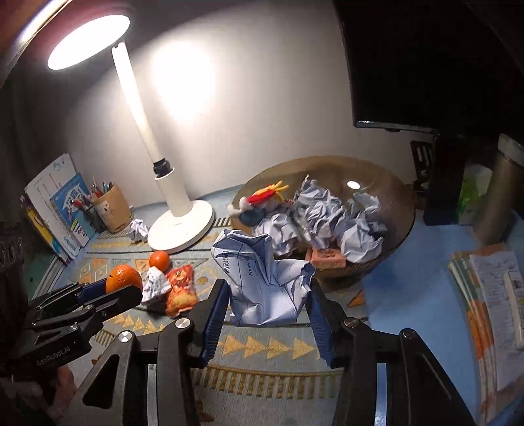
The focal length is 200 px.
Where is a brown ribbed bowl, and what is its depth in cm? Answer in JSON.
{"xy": [331, 172], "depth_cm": 37.3}
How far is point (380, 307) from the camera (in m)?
0.203
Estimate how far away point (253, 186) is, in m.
0.349
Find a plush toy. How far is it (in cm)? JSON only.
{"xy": [264, 200], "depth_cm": 26.0}
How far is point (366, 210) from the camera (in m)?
0.252
